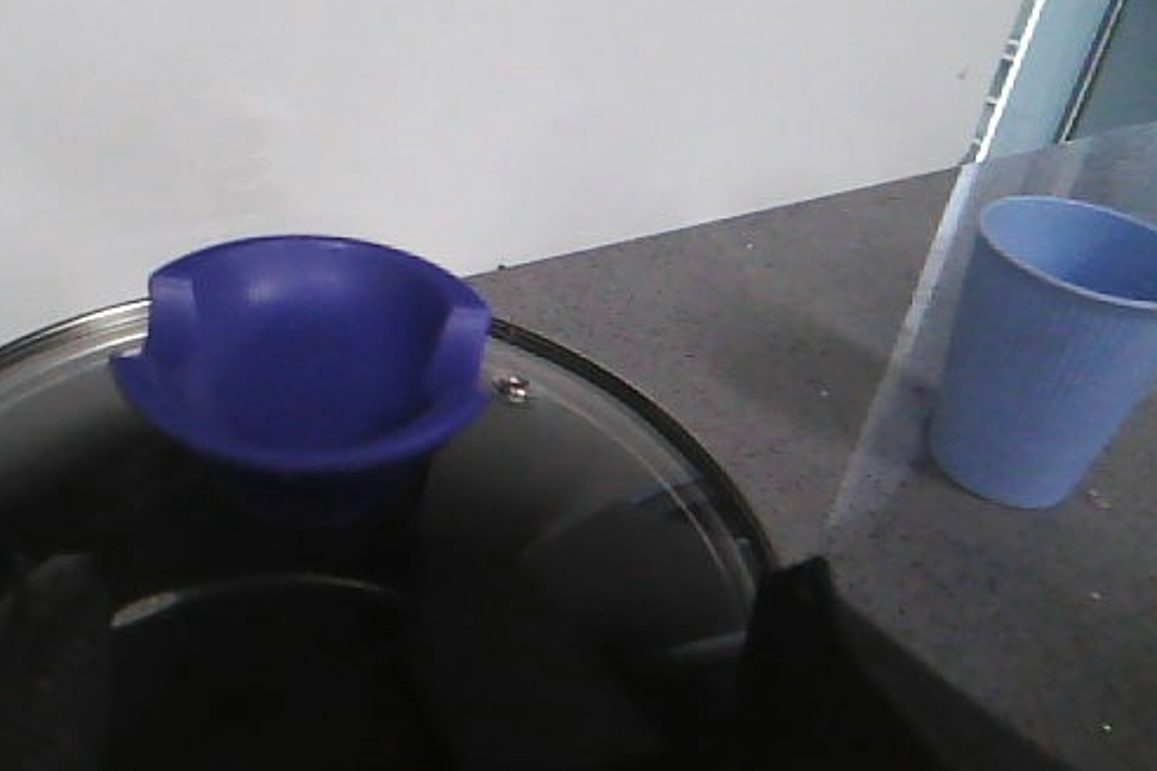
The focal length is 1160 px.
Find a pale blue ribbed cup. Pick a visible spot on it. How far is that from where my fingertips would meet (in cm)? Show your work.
Where the fingertips would meet: pixel (432, 644), depth ≈ 11.6 cm
Pale blue ribbed cup: pixel (1071, 325), depth ≈ 40.1 cm
Ahead = object depth − fingertip depth = 40.1 − 11.6 = 28.5 cm
Right of the fingertips ≈ 21.8 cm
Down from the fingertips ≈ -3.0 cm
Total distance = √(ahead² + right² + down²) = √(28.5² + 21.8² + (-3.0)²) = 36.0 cm
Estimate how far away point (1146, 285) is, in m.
0.426
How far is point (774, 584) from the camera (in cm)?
10.9
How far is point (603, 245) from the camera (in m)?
0.596
